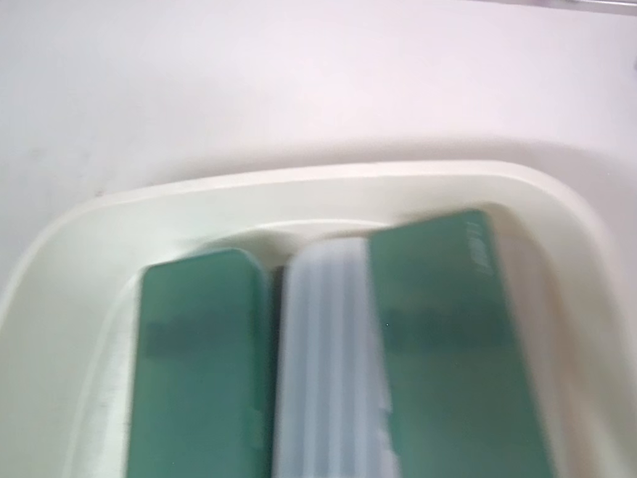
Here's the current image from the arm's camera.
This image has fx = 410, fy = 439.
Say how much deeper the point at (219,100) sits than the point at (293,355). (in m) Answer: Looks like 0.156 m.
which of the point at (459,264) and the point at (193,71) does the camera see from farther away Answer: My answer is the point at (193,71).
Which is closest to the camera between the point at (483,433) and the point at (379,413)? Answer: The point at (483,433) sits closer.
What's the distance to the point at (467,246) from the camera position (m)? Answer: Looks like 0.222 m.
